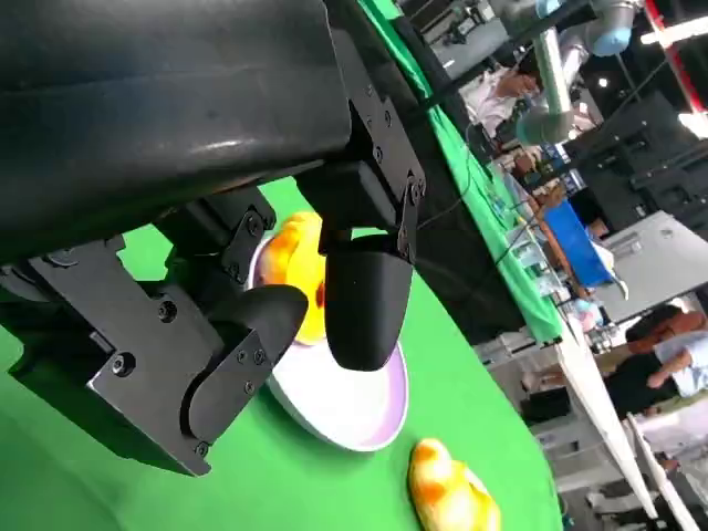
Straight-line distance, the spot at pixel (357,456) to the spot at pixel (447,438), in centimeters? roughly 17.9 cm
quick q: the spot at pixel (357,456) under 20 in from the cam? yes
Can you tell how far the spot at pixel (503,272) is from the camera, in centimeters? roughly 106.1 cm
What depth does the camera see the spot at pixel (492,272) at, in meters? roughly 1.078 m
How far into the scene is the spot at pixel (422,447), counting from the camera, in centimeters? roughly 40.4 cm
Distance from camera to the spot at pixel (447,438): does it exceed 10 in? yes
